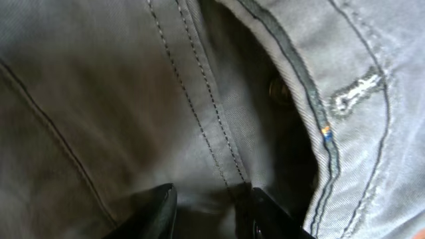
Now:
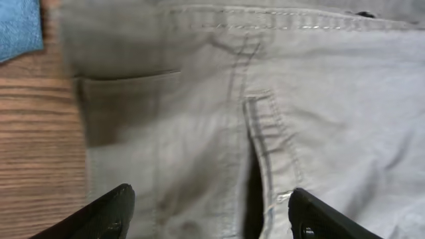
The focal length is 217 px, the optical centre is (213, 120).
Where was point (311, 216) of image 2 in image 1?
on the gripper
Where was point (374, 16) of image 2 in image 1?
out of view
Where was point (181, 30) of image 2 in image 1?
out of view
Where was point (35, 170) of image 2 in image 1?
out of view
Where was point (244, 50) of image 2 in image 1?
out of view
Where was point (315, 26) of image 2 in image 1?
out of view
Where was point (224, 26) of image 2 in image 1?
out of view
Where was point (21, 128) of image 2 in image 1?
out of view
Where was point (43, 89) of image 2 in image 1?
out of view
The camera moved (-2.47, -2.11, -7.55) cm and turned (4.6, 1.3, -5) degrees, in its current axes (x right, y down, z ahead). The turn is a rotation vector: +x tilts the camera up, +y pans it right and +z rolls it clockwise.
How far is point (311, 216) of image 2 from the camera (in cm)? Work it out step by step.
Same point in image 1: it moves with the camera, so can't triangulate
Depth ≈ 7.6 cm
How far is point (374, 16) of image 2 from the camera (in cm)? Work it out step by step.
Same point in image 1: out of view, so can't triangulate
Depth ≈ 17.3 cm
